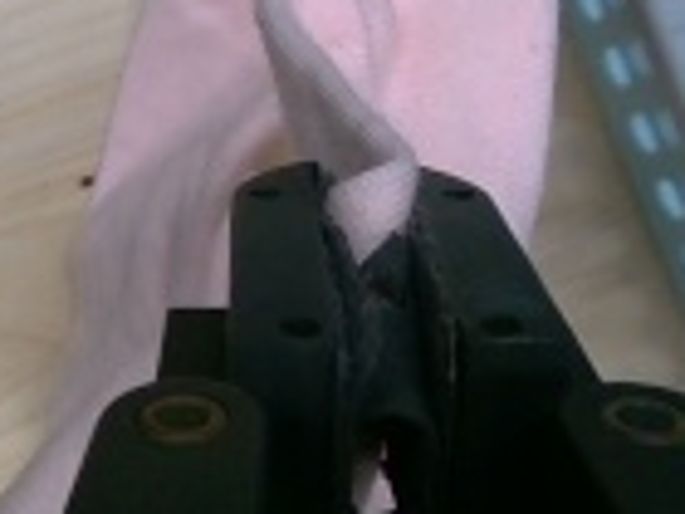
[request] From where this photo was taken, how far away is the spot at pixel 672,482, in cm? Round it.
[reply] 7
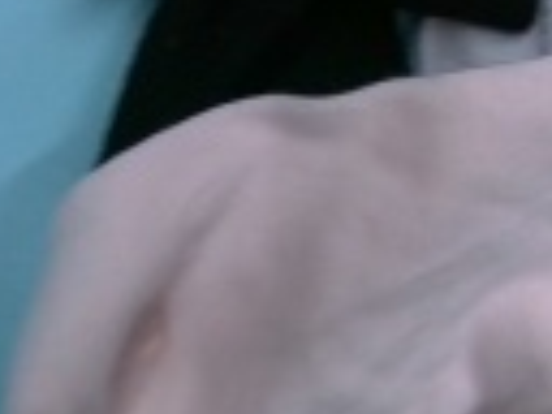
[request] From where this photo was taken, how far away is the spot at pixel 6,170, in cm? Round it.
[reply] 18
